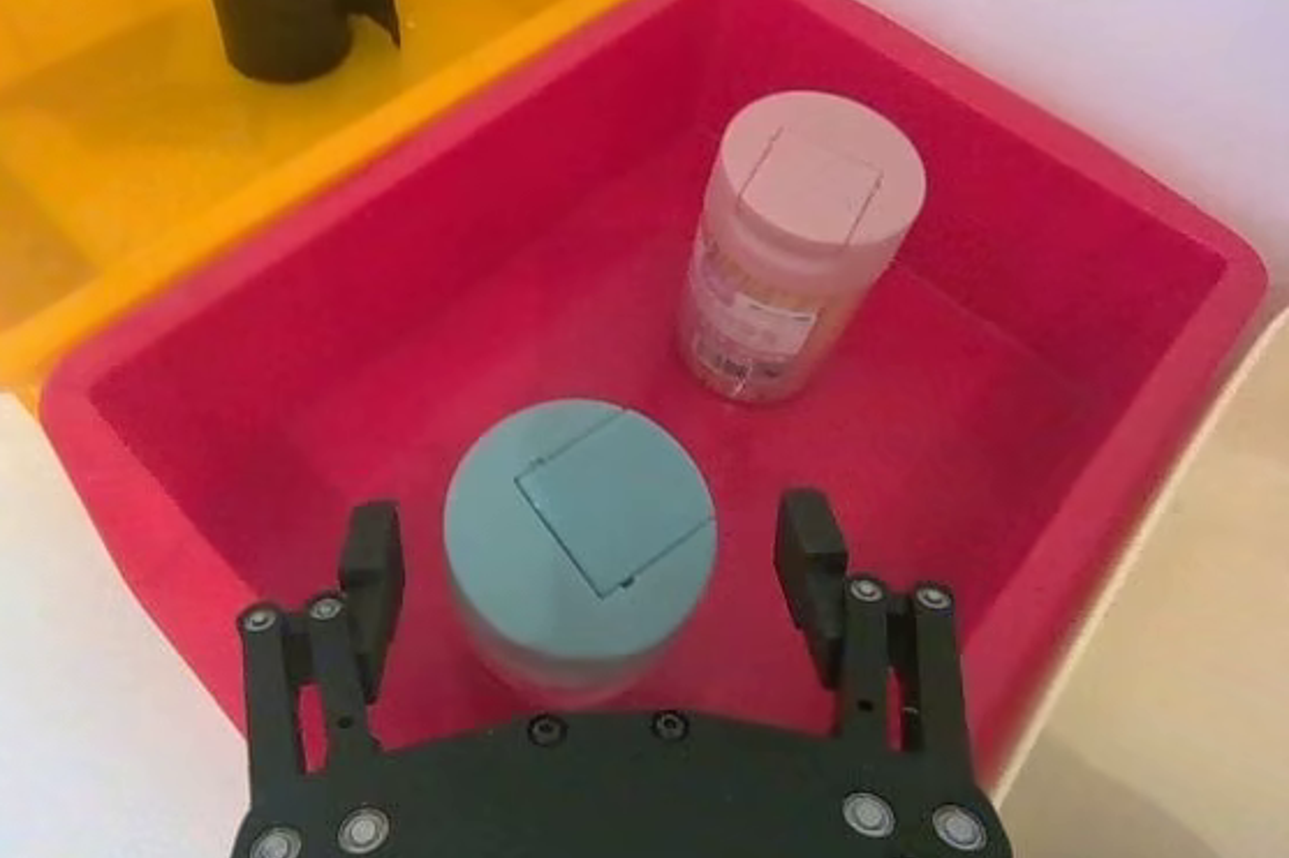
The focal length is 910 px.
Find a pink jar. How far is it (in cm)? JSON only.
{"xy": [813, 200], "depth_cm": 21.0}
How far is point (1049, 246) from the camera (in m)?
0.258
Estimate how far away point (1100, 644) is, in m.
0.239
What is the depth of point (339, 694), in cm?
13.3
